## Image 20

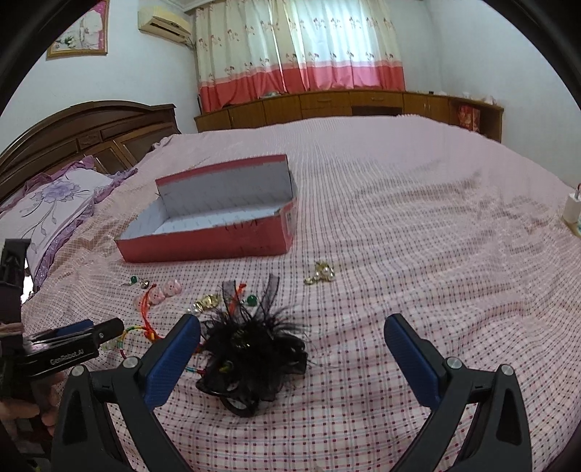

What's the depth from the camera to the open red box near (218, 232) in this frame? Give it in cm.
Roughly 24.5 cm.

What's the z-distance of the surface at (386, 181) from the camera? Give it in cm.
35.8 cm, roughly.

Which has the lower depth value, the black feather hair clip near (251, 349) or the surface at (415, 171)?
Pretty sure it's the black feather hair clip near (251, 349).

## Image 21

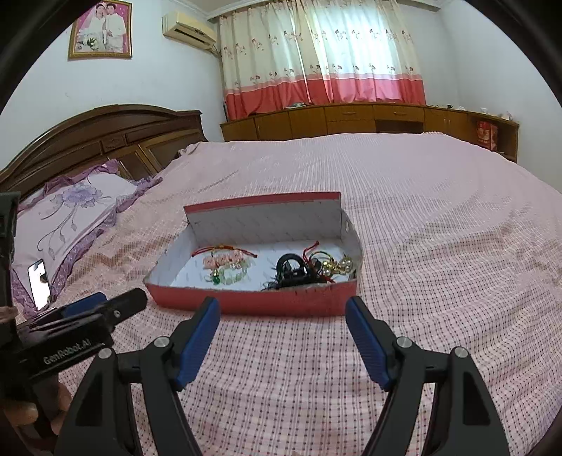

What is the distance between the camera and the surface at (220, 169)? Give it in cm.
Depth: 88.3 cm.

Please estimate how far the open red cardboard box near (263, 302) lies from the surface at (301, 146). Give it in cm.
I'd say 97.5 cm.

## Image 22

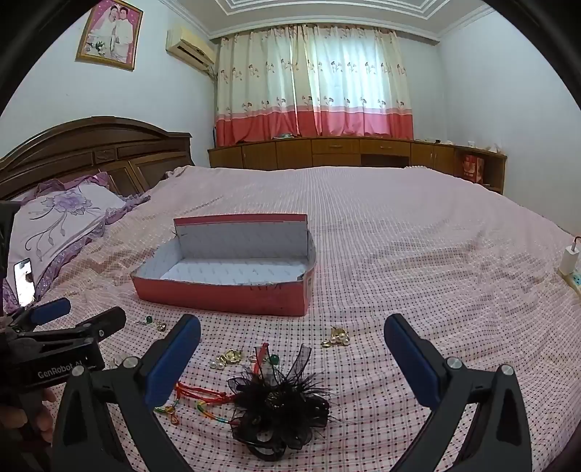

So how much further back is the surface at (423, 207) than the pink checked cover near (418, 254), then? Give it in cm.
By about 22.9 cm.

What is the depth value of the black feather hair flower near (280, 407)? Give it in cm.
Around 12.7 cm.

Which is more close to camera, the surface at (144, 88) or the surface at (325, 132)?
The surface at (144, 88) is in front.

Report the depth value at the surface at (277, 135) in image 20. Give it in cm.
About 90.6 cm.

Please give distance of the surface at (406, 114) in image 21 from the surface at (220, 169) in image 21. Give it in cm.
I get 201.1 cm.

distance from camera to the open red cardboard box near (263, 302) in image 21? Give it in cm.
I'd estimate 21.5 cm.

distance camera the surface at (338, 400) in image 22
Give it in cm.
Approximately 15.6 cm.

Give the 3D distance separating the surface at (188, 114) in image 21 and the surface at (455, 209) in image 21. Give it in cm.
~188.8 cm

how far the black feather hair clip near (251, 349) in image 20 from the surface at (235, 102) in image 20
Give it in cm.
Roughly 259.2 cm in a straight line.

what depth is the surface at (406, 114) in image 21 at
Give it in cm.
Somewhere near 166.1 cm.

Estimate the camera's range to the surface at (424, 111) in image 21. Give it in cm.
I'd say 156.4 cm.

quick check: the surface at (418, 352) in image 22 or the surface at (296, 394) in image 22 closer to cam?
It looks like the surface at (418, 352) in image 22 is nearer.

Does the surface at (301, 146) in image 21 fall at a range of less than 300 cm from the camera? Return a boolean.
true

